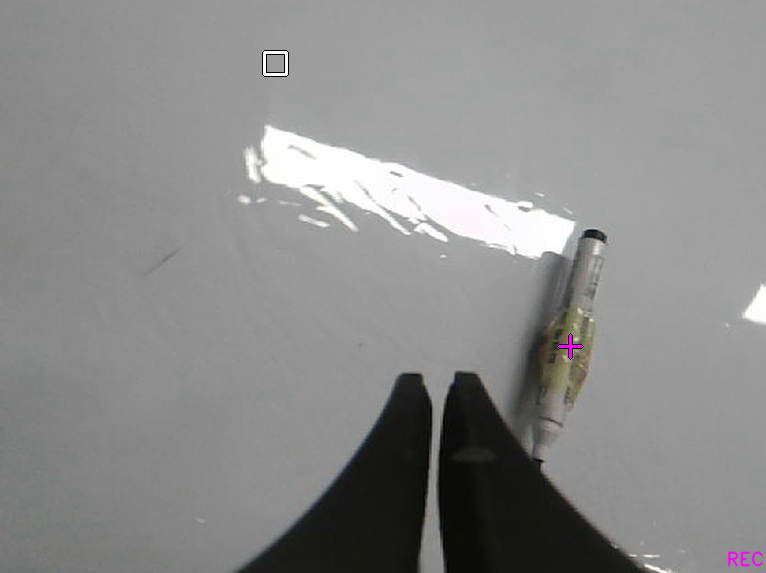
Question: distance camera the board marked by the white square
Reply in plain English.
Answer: The depth is 33.9 centimetres.

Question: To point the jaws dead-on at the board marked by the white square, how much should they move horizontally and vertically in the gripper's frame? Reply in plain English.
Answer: Shift it 7.9 centimetres to the left and 3.0 centimetres up.

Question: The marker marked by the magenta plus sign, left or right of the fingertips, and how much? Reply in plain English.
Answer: I'd say 6.6 centimetres to the right.

